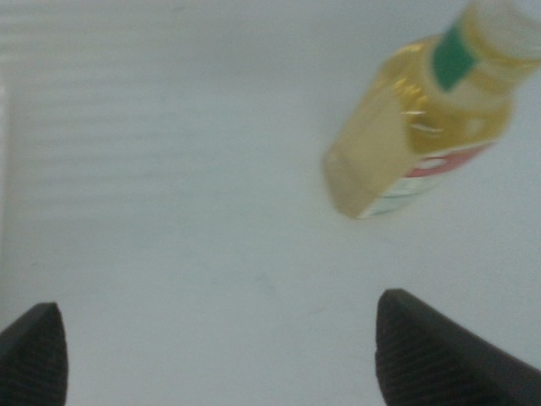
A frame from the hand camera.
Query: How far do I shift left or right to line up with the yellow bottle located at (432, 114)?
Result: 10.0 centimetres right
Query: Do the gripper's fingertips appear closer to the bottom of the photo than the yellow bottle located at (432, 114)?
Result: yes
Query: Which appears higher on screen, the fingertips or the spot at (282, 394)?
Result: the fingertips
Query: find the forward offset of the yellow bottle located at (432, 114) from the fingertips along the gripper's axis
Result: ~13.8 centimetres
